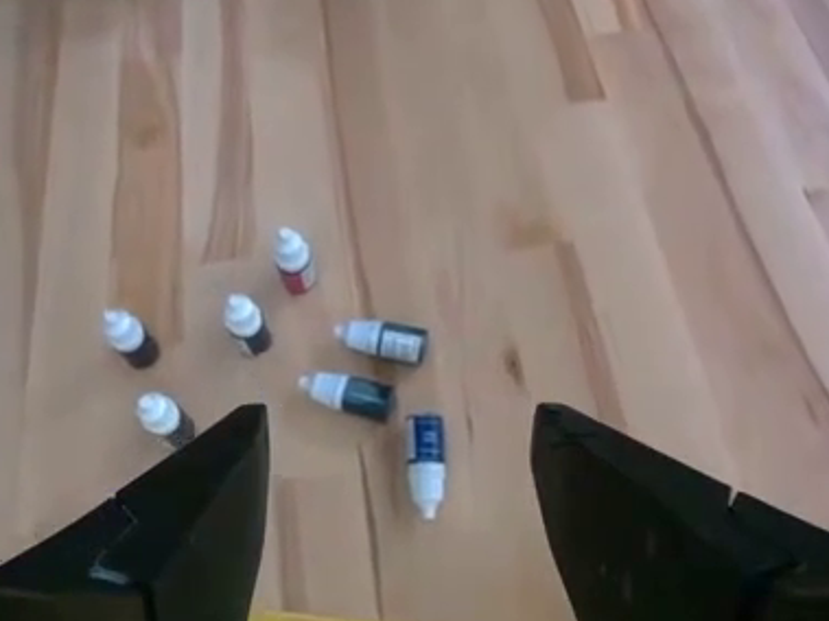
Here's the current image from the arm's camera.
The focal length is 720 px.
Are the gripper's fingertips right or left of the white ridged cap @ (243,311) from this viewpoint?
right
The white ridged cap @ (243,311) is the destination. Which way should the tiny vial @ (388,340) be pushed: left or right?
left
